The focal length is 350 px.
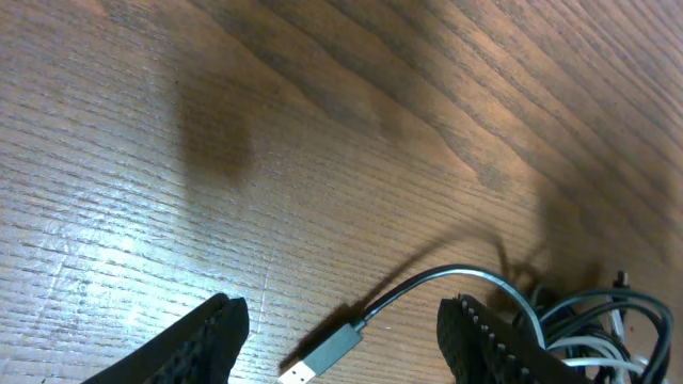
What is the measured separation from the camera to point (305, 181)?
0.466 feet

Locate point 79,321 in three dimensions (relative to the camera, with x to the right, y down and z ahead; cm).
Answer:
(-9.7, 4.7, 12.5)

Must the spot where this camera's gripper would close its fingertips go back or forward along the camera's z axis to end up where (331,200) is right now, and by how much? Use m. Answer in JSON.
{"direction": "forward", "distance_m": 0.052}

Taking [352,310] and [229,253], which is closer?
[229,253]

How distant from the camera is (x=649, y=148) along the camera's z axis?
0.208 metres

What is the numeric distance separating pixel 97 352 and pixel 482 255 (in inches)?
6.98

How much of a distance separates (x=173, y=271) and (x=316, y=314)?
64 millimetres

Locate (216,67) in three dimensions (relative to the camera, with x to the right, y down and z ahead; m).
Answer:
(-0.045, -0.044, 0.122)

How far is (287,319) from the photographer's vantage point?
6.03 inches

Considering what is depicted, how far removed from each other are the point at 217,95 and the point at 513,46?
134 millimetres

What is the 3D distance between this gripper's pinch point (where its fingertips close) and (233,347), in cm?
3.2

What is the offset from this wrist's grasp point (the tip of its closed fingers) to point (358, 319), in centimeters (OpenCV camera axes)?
(0.7, 2.6, 6.8)

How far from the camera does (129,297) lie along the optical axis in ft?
0.424

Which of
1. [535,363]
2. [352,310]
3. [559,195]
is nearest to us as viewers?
[535,363]

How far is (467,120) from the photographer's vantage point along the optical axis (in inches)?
6.34

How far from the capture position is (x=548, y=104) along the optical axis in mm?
175

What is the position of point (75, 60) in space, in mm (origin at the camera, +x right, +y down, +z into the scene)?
(-85, -42, 108)

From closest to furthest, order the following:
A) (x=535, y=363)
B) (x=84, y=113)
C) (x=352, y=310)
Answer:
1. (x=535, y=363)
2. (x=84, y=113)
3. (x=352, y=310)

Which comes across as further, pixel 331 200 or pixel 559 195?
pixel 559 195

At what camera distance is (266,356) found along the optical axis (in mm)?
154

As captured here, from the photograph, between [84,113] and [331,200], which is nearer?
[84,113]

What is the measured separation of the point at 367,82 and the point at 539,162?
106 millimetres

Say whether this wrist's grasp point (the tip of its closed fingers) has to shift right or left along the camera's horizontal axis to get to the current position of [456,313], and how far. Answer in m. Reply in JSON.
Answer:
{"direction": "right", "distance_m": 0.031}

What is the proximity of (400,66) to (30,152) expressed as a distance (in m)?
0.135

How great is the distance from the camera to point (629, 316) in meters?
0.242

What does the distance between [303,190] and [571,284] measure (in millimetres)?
182

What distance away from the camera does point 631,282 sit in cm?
23.3
